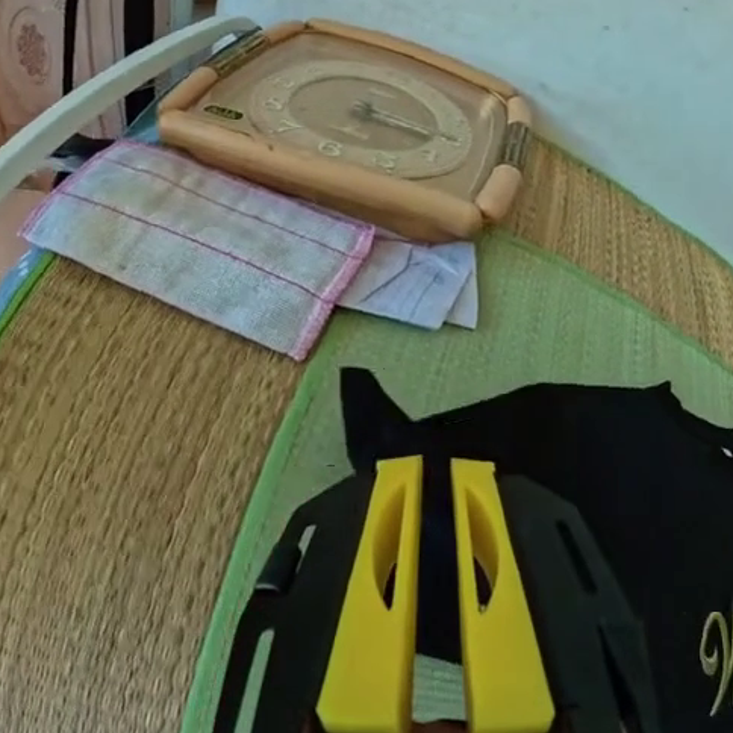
The range from the camera to point (588, 406) is 40.9 centimetres.
Point (108, 541) has a depth from the camera of 27.2 centimetres.
The picture puts point (389, 190) at a depth of 40.6 centimetres.
Checking point (608, 233) against point (197, 500), the farther from the camera turns out to be point (608, 233).
In camera coordinates, point (140, 465) has a depth of 30.5 centimetres.
Looking through the camera, point (629, 297) is about 52.0 centimetres away.
The direct distance between point (108, 541) and point (608, 233) works out to 71.2 centimetres.
